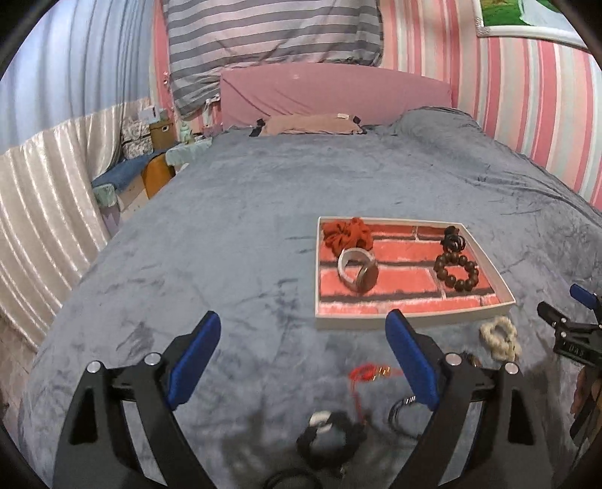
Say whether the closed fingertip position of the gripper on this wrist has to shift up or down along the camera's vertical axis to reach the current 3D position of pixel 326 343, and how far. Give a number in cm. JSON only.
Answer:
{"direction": "down", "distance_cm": 8.6}

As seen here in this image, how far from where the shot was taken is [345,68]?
140.5 cm

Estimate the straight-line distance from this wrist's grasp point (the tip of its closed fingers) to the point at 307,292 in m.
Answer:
0.215

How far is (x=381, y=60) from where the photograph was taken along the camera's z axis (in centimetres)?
139.5

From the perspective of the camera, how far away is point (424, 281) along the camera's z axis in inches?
13.72

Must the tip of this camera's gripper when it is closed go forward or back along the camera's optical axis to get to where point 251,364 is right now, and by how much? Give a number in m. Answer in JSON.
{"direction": "forward", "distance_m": 0.117}

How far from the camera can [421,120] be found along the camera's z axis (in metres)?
1.285

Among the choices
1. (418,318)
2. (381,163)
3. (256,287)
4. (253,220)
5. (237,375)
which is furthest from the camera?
(381,163)

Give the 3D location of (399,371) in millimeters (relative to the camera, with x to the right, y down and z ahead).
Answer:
(116, 148, 230)

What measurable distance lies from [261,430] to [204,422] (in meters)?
0.064

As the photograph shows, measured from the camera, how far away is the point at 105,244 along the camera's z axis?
1.086 m

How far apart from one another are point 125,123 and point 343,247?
2.012 m

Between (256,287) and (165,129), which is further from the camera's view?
(165,129)

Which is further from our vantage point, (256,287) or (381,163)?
(381,163)

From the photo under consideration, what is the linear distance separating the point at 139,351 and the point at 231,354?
142 millimetres

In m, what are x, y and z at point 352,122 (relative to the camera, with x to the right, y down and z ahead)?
(0.368, -0.906, 1.496)

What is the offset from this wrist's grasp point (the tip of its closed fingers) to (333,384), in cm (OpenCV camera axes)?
(3.5, 12.0, 9.6)

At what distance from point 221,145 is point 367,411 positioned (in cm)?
136.8

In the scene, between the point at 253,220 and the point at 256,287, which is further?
the point at 253,220

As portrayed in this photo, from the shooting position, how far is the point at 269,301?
1.075 ft

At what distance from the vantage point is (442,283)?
0.339m

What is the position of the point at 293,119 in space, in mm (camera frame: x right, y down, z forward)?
(-66, -930, 1508)

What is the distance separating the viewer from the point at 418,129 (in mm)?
1243

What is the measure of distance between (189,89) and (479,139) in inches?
86.52

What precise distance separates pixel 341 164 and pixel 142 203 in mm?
1552

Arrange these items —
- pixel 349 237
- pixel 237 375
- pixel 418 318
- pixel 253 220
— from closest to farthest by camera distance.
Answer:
1. pixel 237 375
2. pixel 418 318
3. pixel 349 237
4. pixel 253 220

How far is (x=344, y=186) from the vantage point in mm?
659
